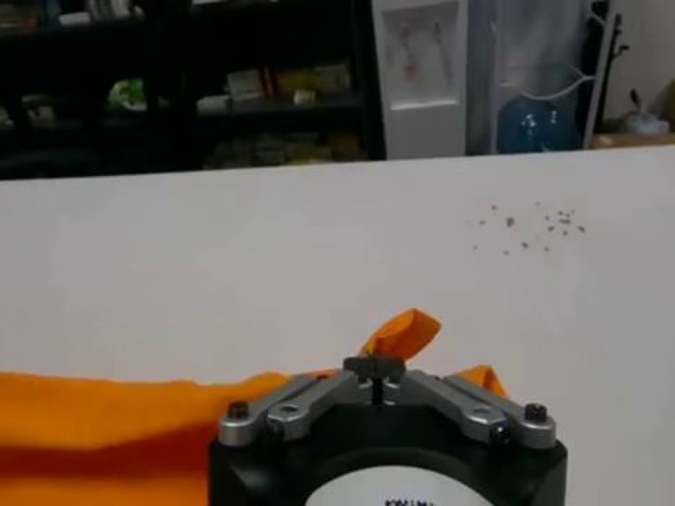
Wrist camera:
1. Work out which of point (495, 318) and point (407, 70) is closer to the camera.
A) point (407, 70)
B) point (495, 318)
B
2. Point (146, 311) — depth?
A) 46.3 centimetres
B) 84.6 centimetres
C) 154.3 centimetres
A
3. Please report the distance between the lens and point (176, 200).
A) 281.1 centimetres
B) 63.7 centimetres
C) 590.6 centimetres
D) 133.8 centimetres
B
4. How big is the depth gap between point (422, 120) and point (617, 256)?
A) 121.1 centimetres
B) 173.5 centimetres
A
